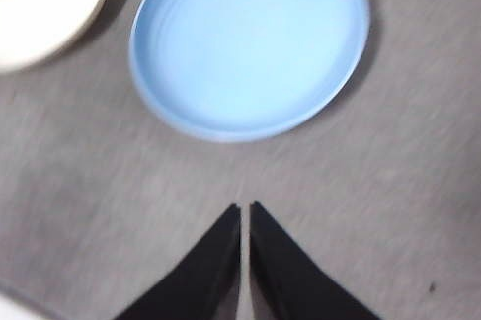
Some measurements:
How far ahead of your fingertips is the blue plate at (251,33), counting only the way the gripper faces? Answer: About 11.1 in.
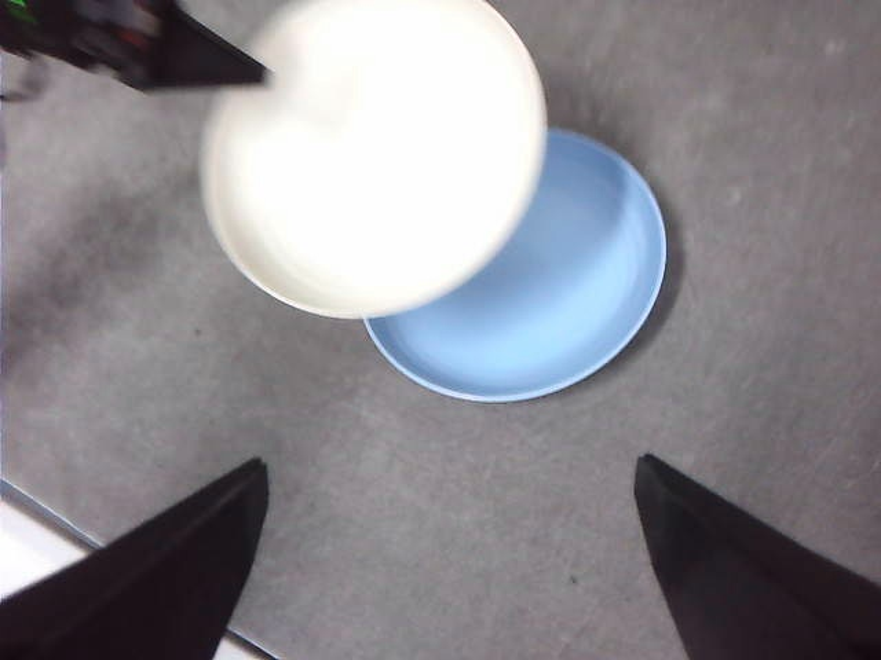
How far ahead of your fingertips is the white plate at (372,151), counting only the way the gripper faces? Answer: About 10.8 in.
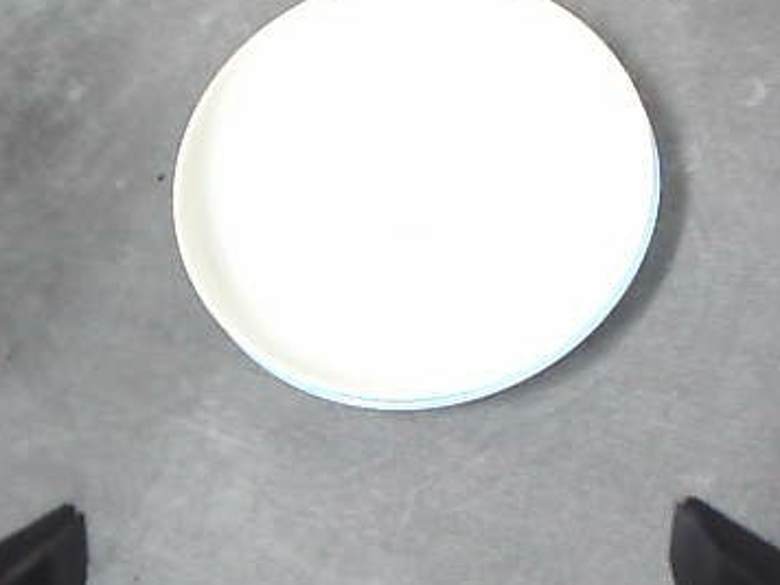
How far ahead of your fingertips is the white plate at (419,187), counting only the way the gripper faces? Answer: About 12.9 in.
